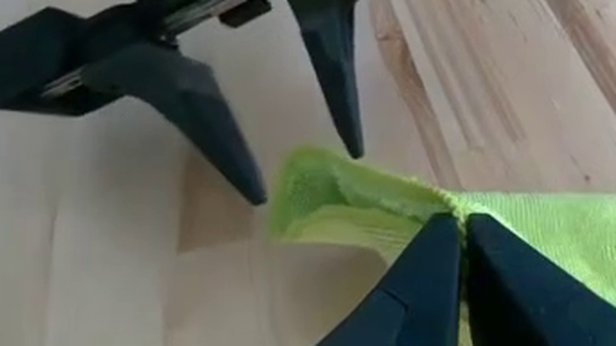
Prompt: What's the additional depth of pixel column 537, row 25 compared with pixel column 435, row 181?
Response: roughly 4.5cm

Prompt: What's the additional depth of pixel column 26, row 138 compared with pixel column 207, row 241?
Response: roughly 4.4cm

Prompt: Let me know the depth of pixel column 11, row 205.
Response: roughly 28.3cm

Prompt: Range to pixel column 27, row 180?
Response: roughly 28.9cm

Prompt: Judging from the image, how far is pixel column 27, row 180 from pixel column 315, row 101?
Response: roughly 13.5cm

Prompt: Calculate the distance from pixel column 11, row 205 to pixel column 207, row 241.
Response: roughly 9.2cm

Prompt: What's the camera's distance to pixel column 315, row 101?
Response: roughly 29.5cm

